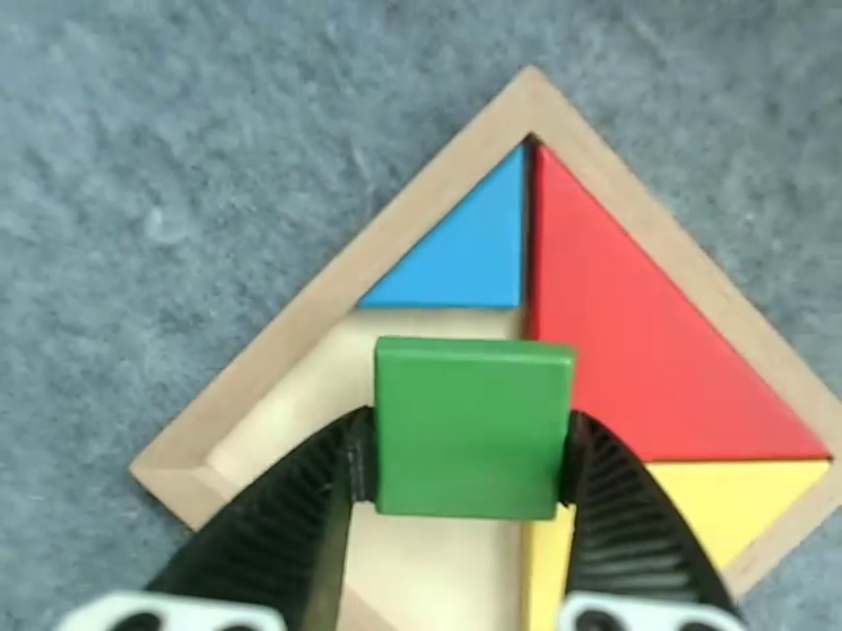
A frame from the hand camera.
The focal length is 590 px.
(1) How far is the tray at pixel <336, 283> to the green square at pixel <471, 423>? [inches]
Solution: 1.6 inches
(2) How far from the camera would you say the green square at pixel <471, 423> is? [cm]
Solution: 10.8 centimetres
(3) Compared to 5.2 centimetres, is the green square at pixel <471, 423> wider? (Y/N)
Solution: N
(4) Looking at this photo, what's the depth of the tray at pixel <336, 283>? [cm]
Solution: 12.4 centimetres
